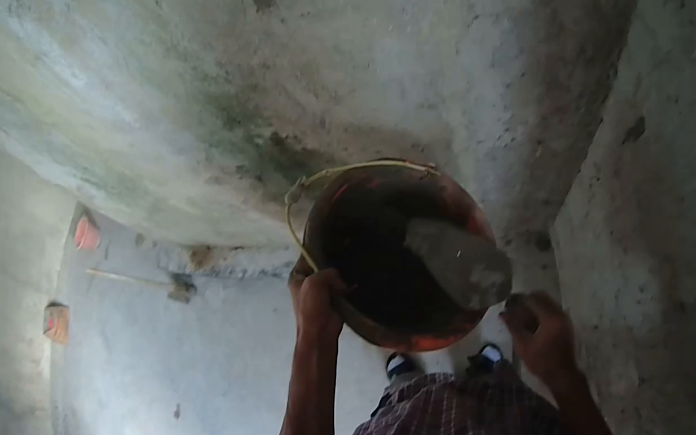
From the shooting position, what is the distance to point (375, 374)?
1.317 metres

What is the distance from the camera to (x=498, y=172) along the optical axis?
831 mm

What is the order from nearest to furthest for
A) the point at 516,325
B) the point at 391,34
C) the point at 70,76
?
1. the point at 516,325
2. the point at 391,34
3. the point at 70,76

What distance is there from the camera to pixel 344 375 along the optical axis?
1.354m

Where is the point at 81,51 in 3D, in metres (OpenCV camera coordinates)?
(-0.557, -0.322, 0.491)

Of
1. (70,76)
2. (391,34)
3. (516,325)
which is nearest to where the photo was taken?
(516,325)

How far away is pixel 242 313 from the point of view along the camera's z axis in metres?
1.670

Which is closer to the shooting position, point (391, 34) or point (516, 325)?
point (516, 325)

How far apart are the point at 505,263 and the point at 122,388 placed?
2396 mm

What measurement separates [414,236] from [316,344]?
0.186 metres

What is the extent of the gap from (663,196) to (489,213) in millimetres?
717

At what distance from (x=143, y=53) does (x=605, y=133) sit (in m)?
0.939

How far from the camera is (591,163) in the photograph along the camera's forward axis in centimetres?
67.4

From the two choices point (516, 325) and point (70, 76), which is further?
point (70, 76)

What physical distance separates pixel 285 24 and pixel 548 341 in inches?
23.02

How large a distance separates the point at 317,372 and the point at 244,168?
2.181 ft

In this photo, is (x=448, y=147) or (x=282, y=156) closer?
(x=448, y=147)

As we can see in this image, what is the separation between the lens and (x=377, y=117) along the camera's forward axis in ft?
2.219

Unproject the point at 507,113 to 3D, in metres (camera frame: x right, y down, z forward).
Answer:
(0.313, -0.205, 0.614)

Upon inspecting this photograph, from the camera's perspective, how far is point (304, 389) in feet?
1.280

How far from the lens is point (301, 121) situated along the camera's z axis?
27.82 inches

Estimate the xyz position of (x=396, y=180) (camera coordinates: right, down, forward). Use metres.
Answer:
(0.075, -0.058, 0.542)

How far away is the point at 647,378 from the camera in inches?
16.50
